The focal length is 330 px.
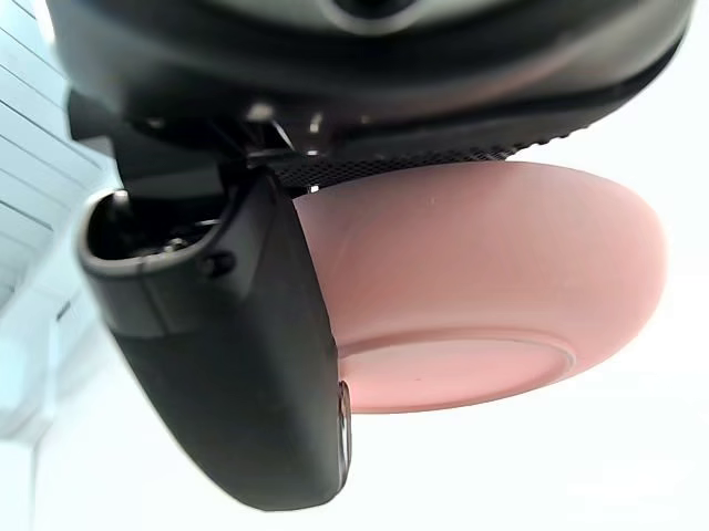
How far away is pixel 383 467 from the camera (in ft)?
1.444

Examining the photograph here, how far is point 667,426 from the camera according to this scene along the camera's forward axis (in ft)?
1.020

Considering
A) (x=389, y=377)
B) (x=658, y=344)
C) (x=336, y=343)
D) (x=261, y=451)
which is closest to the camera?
(x=261, y=451)

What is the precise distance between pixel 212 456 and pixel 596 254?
105 millimetres

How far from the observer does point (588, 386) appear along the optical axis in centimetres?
36.3

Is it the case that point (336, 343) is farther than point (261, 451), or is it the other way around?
point (336, 343)

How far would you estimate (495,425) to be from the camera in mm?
395

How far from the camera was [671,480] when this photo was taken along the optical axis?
28.9 cm

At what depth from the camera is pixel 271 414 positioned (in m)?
0.063

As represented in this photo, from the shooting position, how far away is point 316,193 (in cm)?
8.7

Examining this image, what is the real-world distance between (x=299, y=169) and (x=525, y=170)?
5.8cm

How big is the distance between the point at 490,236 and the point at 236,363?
0.222ft

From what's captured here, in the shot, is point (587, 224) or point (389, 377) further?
point (389, 377)

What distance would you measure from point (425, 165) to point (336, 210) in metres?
0.026

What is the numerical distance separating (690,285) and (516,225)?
0.413 meters

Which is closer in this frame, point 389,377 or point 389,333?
point 389,333

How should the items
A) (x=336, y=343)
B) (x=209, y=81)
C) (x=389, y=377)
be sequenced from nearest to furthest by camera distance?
1. (x=209, y=81)
2. (x=336, y=343)
3. (x=389, y=377)

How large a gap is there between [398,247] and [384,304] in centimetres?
1.6

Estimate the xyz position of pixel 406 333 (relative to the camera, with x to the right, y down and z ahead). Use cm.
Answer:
(1.2, 1.7, 9.1)

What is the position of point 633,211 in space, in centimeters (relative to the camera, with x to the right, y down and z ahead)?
(7.3, -1.6, 8.9)

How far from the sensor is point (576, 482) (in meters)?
0.328

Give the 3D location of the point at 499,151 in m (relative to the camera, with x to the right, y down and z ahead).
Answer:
(0.029, -0.025, 0.070)

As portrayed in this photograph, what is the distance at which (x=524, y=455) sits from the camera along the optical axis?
36.4cm
